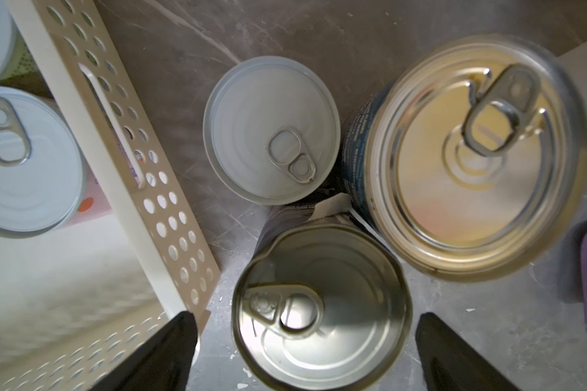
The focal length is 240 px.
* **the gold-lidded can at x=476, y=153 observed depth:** 9.0 cm
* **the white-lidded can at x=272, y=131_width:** 7.6 cm
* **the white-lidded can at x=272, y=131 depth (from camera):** 13.3 cm
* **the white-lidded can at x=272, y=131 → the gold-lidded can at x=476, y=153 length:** 9.5 cm
